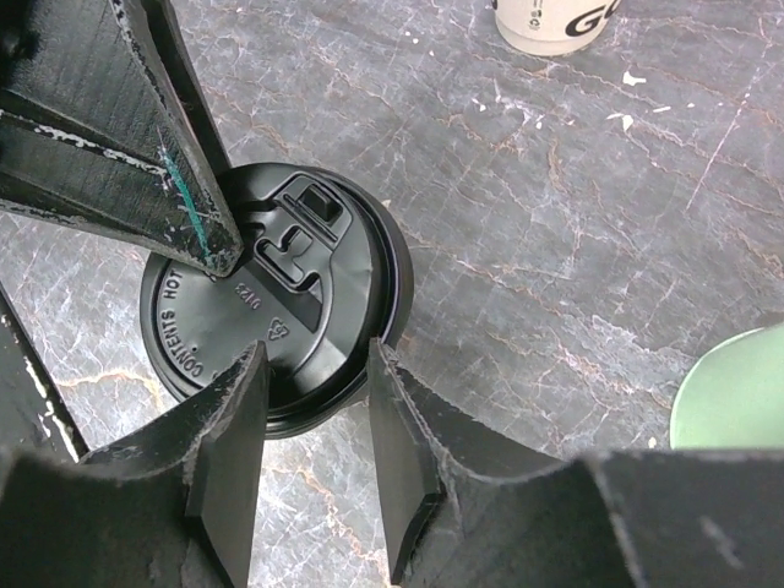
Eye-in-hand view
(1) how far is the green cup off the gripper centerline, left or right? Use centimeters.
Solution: Right 14.2cm
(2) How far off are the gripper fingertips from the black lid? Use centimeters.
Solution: Around 1.9cm
